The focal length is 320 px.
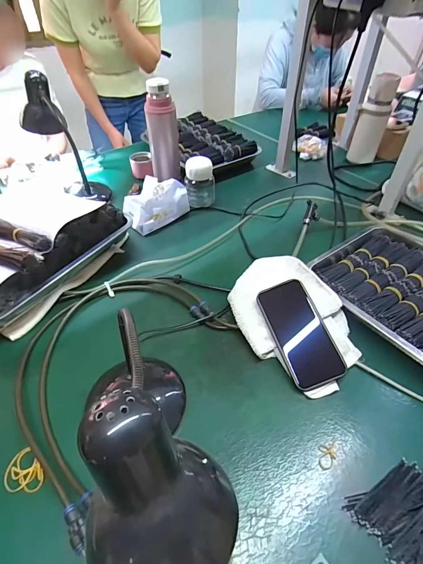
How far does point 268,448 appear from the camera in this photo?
1.333ft

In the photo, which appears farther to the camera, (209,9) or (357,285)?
(209,9)

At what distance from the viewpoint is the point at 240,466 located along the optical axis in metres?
0.39

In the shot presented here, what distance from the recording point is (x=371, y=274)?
58.4 centimetres

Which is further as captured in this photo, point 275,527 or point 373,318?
point 373,318

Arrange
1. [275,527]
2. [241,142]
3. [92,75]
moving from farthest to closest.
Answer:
[92,75], [241,142], [275,527]

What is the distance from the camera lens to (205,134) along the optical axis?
987 millimetres

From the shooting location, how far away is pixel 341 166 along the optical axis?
99.8cm

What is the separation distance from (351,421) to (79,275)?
1.709 feet

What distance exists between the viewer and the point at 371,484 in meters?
0.37

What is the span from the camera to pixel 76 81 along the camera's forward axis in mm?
1222

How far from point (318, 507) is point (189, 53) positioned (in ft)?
9.04

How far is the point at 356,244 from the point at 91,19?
112.1 cm

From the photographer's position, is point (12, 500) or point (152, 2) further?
point (152, 2)

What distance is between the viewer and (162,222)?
29.75 inches

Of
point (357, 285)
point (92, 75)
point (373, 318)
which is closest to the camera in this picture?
point (373, 318)

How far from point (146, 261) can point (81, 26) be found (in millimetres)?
961

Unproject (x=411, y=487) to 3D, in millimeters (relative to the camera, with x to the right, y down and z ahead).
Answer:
(232, 237, 370)

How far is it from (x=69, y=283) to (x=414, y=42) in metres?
1.00

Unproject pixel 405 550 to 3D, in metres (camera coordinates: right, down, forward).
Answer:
(0.201, 0.278, 0.331)

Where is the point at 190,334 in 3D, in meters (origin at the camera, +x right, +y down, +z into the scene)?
(-0.036, 0.088, 0.537)

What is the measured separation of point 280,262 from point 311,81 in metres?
1.15

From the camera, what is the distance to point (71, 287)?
0.60 meters
